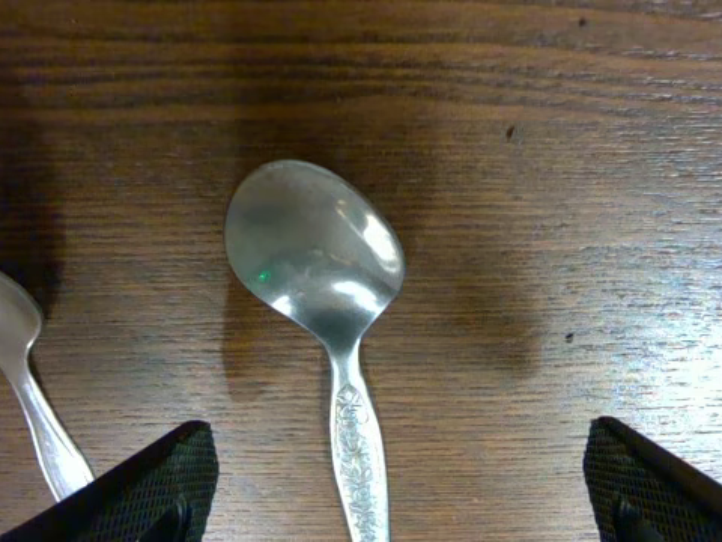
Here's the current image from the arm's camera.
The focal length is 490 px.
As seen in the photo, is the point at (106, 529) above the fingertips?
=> No.
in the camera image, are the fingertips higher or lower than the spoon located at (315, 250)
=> Lower.
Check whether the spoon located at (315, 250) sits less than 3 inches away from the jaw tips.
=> Yes.
